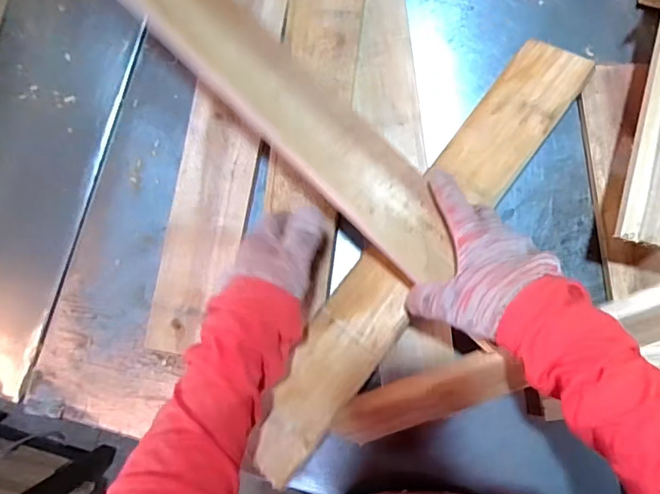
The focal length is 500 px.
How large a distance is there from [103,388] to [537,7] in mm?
628

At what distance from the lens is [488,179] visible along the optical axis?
1.533ft

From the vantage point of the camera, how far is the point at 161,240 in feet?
1.831

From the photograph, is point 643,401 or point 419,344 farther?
point 419,344

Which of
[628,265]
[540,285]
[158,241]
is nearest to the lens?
[540,285]

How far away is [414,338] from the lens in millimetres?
515

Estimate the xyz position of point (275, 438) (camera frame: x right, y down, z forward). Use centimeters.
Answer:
(-4.8, 17.5, 46.1)

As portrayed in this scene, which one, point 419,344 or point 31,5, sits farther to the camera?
point 31,5

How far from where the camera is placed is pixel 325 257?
0.516m

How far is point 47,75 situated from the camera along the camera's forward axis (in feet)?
1.894

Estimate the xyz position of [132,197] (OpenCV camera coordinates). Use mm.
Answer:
(-210, -53, 561)

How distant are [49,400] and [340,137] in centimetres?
42.5

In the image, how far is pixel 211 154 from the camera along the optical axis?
545mm

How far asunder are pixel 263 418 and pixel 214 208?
0.729 feet

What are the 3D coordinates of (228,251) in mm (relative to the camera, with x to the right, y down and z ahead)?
(-104, 5, 539)

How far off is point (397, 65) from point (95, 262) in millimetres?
393

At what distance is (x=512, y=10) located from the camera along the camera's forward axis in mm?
530

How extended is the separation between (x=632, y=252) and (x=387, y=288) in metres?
0.258

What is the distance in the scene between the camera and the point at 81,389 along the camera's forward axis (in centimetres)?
56.7

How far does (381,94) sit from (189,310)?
0.307 metres

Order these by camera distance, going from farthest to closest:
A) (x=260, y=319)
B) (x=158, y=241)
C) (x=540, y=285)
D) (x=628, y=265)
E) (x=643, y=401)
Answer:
1. (x=158, y=241)
2. (x=628, y=265)
3. (x=260, y=319)
4. (x=540, y=285)
5. (x=643, y=401)

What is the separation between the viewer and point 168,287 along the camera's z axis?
55.0 centimetres

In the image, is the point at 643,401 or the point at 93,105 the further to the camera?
the point at 93,105
